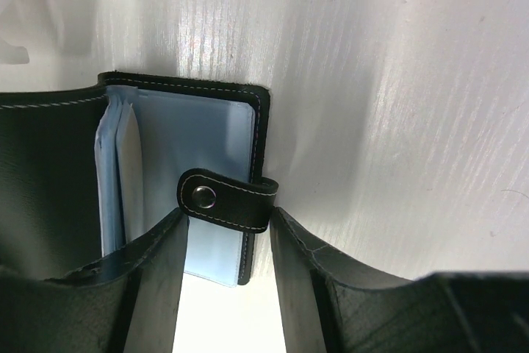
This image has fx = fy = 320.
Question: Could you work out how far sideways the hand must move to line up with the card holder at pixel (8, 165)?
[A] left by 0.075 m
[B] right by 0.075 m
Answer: A

